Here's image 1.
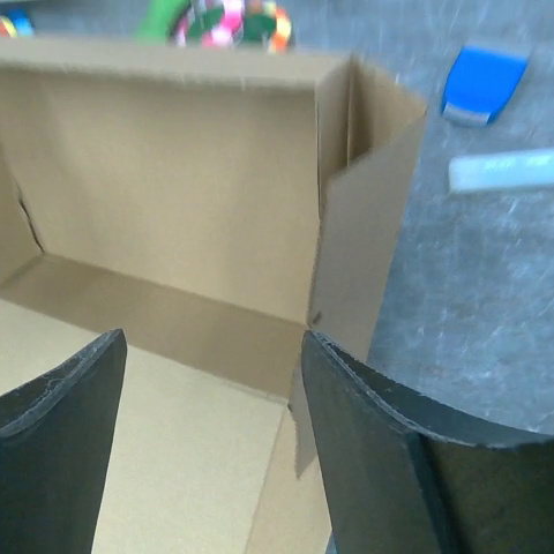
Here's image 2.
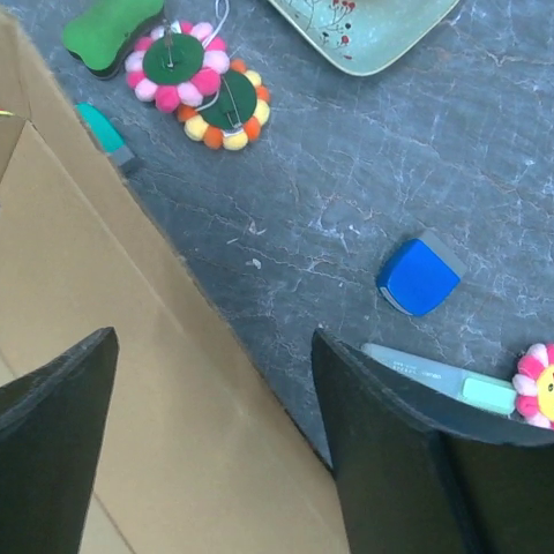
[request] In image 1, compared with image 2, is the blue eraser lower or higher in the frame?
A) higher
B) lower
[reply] A)
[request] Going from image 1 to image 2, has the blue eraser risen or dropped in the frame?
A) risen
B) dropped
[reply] B)
